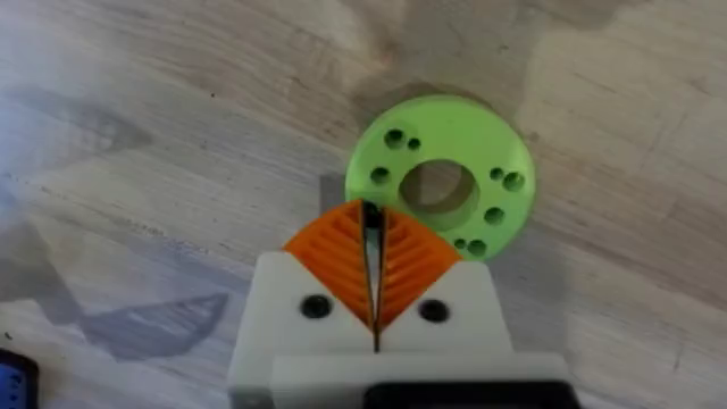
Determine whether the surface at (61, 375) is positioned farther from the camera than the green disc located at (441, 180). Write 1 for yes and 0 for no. 1
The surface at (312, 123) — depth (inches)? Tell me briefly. The depth of the surface at (312, 123) is 8.1 inches.
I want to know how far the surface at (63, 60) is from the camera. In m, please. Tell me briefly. The surface at (63, 60) is at a depth of 0.203 metres.
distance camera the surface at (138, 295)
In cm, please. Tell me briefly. The surface at (138, 295) lies at roughly 26.2 centimetres from the camera.
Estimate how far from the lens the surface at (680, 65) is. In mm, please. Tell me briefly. The camera sees the surface at (680, 65) at a depth of 184 millimetres.
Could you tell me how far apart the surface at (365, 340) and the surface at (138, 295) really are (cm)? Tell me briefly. A string stretched from the surface at (365, 340) to the surface at (138, 295) would measure 19.7 centimetres.
